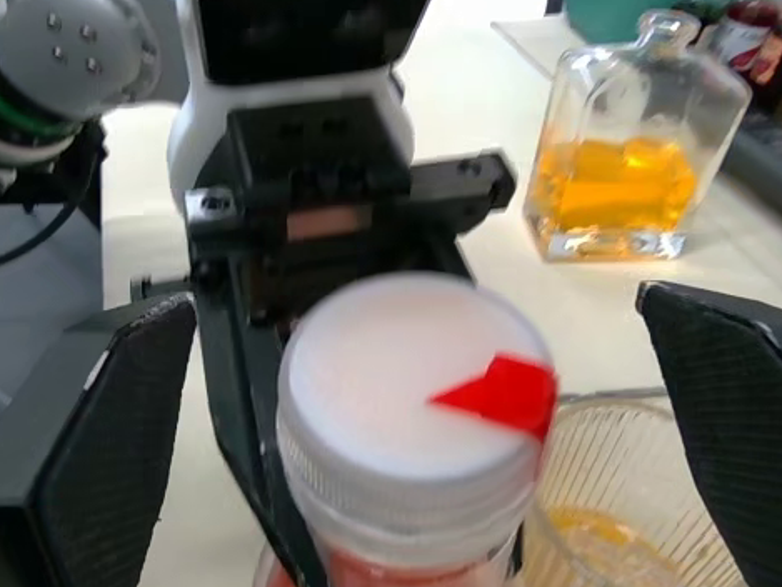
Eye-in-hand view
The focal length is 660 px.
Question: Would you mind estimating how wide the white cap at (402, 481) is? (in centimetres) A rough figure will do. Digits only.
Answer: 3

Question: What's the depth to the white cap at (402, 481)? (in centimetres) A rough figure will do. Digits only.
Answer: 8

